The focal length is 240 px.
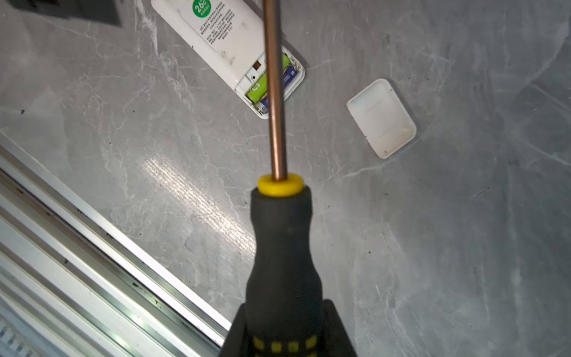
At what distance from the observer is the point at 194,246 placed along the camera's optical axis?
232 millimetres

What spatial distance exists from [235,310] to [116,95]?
0.714ft

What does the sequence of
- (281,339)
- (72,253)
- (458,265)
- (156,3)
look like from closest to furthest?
(281,339) < (156,3) < (458,265) < (72,253)

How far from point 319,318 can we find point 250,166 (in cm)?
16.8

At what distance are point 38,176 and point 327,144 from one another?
27.8cm

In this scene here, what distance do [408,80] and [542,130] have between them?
0.395ft

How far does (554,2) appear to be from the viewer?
0.638 ft

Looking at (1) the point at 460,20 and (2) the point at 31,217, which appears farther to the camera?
(2) the point at 31,217

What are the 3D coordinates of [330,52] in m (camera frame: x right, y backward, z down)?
(0.038, -0.206, -0.101)

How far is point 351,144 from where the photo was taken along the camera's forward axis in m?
0.21

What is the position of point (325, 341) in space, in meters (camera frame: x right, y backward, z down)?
(0.011, -0.068, 0.042)

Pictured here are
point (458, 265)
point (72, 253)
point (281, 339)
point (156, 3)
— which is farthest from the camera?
point (72, 253)

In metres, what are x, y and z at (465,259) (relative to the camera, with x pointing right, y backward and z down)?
(0.163, -0.222, 0.069)

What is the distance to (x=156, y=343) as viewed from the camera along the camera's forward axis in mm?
247

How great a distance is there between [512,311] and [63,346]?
0.44 m

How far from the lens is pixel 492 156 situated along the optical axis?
210 mm

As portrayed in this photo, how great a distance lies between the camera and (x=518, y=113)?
0.20 meters

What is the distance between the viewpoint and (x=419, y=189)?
0.710 ft

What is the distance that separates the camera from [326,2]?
20.2 centimetres

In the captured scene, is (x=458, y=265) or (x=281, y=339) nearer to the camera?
(x=281, y=339)

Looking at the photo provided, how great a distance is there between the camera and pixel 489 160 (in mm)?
211

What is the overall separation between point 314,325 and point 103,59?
0.27 metres
